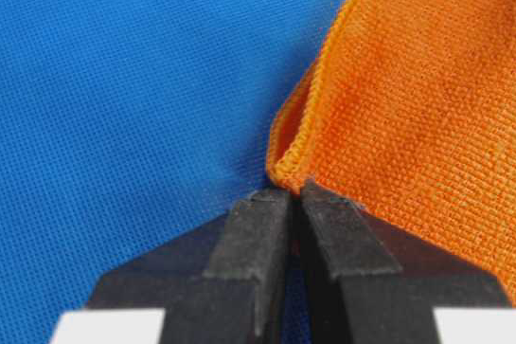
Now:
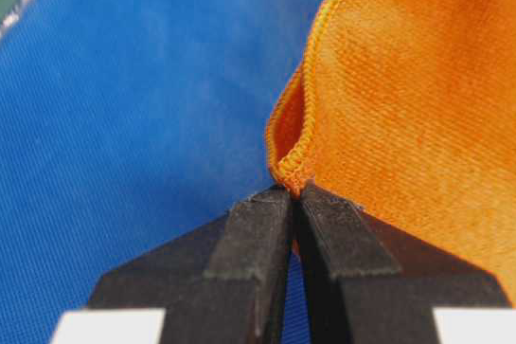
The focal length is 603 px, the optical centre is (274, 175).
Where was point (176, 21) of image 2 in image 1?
out of view
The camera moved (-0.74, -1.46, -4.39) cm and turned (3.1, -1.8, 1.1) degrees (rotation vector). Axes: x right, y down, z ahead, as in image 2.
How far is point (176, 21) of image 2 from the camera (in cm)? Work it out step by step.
In image 1: out of view, so can't triangulate
Depth by eye ≈ 23.9 cm
